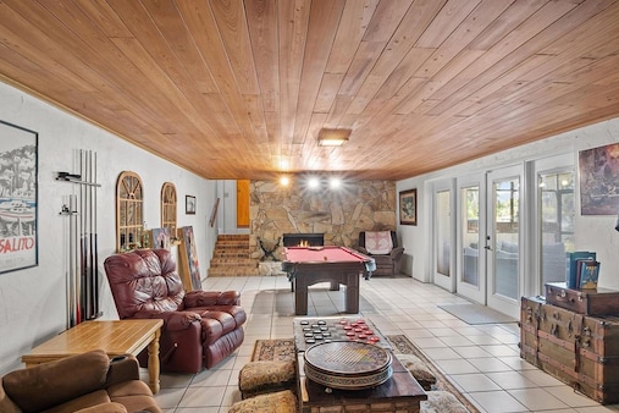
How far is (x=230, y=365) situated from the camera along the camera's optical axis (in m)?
3.27

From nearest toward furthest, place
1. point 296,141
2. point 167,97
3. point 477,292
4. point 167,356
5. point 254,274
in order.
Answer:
1. point 167,97
2. point 167,356
3. point 296,141
4. point 477,292
5. point 254,274

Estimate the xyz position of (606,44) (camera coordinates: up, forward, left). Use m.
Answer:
(0.81, 1.86, -1.50)

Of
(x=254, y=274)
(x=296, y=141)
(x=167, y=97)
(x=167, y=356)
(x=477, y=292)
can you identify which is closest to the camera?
(x=167, y=97)

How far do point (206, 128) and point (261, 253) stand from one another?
519 cm

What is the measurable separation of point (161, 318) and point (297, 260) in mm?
2260

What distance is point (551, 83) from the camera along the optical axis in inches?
93.7

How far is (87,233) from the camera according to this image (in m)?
3.10

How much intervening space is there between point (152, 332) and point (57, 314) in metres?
0.75

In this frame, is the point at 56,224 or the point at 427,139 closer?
the point at 56,224

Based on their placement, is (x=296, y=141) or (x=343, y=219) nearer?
(x=296, y=141)

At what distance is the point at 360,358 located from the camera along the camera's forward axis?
2039 mm

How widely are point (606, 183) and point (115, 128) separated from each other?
183 inches

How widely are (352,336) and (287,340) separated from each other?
156cm

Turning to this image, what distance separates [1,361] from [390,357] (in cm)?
240

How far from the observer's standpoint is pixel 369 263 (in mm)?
4945

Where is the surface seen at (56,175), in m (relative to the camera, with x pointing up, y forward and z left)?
(0.24, 2.75, 1.98)

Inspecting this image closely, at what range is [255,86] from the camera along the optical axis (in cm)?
236

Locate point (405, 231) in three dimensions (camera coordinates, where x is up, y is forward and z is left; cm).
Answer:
(-59, 817, -222)

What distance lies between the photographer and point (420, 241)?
7.37m

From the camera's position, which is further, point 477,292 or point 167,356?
point 477,292

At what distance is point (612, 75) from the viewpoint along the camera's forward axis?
226cm

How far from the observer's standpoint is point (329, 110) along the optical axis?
2.89 m
